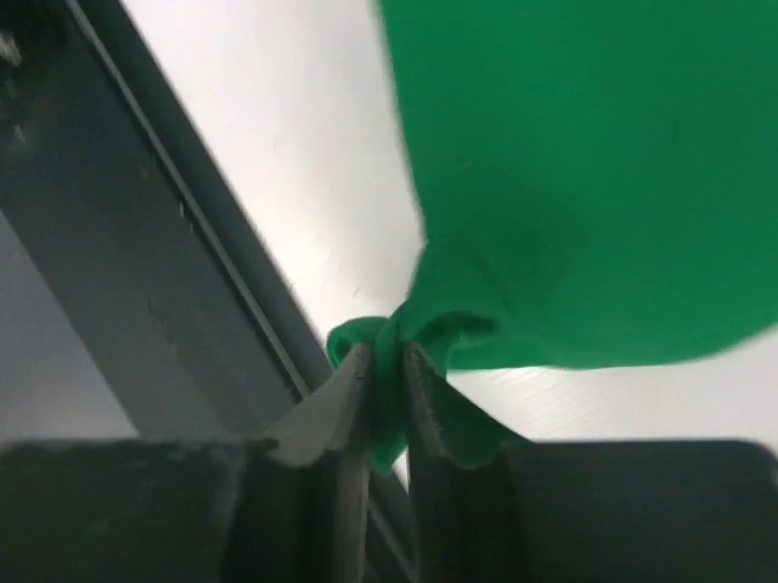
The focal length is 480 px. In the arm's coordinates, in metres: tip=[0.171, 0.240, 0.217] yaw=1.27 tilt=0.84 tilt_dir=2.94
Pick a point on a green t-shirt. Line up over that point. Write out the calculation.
Green t-shirt: at (592, 139)
Where the gripper would land: (417, 312)
Error right in the image ≈ 0.106 m
Error up in the image ≈ 0.107 m
Image right, in the arm's axes = (cos(yaw), sin(yaw)) = (cos(1.27), sin(1.27)) = (0.296, 0.955)
Image up, in the arm's axes = (-sin(yaw), cos(yaw)) = (-0.955, 0.296)
Move = error right × image right + error up × image up = 0.106 × (0.296, 0.955) + 0.107 × (-0.955, 0.296) = (-0.071, 0.133) m
New position = tip + move = (0.171, 0.240) + (-0.071, 0.133) = (0.100, 0.373) m
Length of the move = √((-0.071)² + 0.133²) = 0.151 m
Lined up before moving (within 0.02 m)? 0.151 ≥ 0.02, so no
